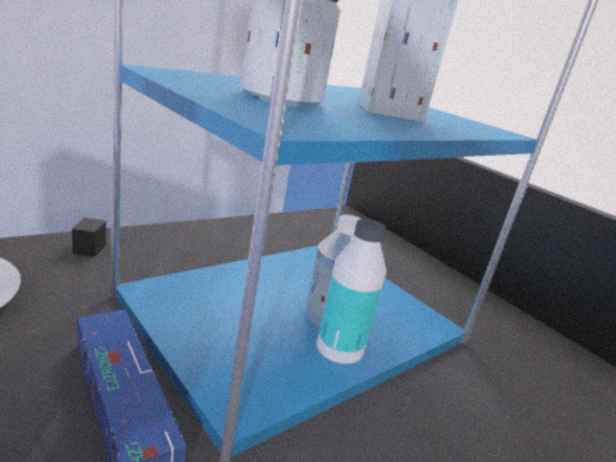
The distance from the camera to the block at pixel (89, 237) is 63.9 centimetres.
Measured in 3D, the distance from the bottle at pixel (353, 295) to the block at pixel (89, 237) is 38.7 centimetres.
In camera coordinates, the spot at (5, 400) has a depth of 40.9 centimetres.
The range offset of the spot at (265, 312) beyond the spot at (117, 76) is 10.6 centimetres.
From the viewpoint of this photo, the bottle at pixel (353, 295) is 47.8 centimetres away.
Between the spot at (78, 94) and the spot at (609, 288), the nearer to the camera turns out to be the spot at (609, 288).
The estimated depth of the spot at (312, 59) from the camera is 40.3 centimetres.
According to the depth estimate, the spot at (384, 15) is 45.3 centimetres from the camera.
